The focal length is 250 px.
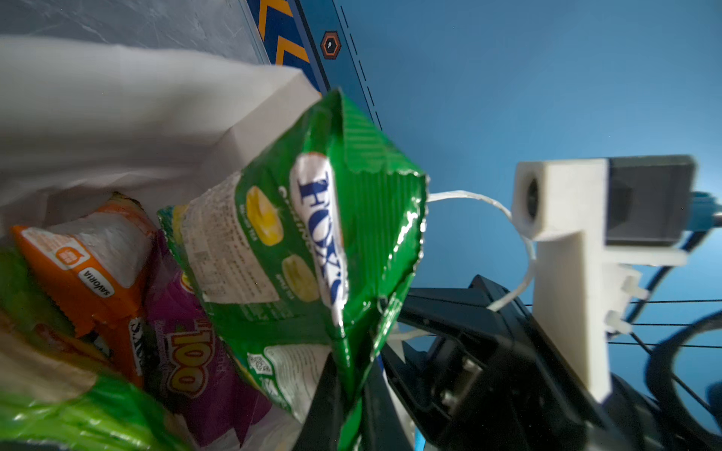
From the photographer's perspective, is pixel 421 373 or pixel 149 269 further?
pixel 149 269

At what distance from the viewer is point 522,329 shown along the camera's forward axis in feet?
0.392

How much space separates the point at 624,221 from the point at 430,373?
0.340ft

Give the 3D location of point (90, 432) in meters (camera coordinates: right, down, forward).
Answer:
(-0.113, 0.086, 0.109)

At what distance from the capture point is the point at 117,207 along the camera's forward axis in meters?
0.221

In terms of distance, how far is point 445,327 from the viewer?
11.8 cm

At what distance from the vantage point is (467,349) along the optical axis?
0.374 feet

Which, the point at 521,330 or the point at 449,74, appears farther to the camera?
the point at 449,74

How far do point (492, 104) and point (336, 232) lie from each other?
0.423m

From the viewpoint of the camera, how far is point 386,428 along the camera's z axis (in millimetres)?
61

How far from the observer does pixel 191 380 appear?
0.198 metres

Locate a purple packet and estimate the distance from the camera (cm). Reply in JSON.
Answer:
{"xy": [196, 351], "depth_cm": 19.8}

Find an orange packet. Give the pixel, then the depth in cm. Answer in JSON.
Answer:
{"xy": [89, 273], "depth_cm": 17.1}

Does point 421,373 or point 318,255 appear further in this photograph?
point 421,373

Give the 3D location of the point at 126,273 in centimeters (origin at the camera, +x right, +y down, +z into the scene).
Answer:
(-16.8, 3.6, 18.9)

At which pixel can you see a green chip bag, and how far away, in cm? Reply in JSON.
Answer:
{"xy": [78, 413], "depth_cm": 10.9}

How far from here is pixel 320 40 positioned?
48.7 centimetres

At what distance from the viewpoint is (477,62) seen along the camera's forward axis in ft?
1.246

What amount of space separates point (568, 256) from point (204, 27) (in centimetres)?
52.0

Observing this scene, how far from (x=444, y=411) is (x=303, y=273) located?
9.9 cm
